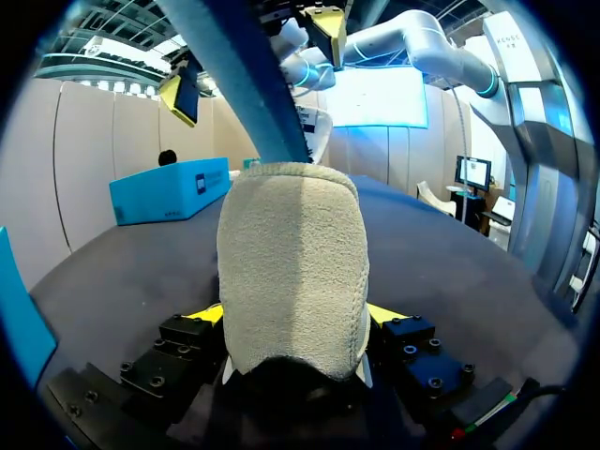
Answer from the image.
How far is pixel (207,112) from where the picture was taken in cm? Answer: 222.1cm from the camera.
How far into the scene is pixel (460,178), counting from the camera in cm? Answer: Maybe 184.1cm.
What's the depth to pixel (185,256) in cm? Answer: The depth is 25.9cm.
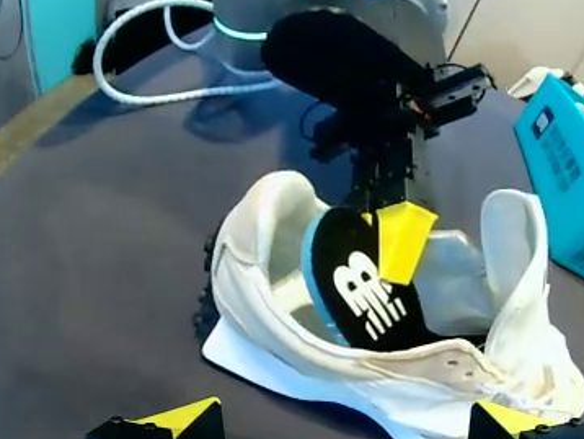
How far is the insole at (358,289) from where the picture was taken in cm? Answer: 15.0cm from the camera.
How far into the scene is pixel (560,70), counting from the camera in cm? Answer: Maybe 123.9cm.
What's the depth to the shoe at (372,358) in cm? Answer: The depth is 13.1cm.
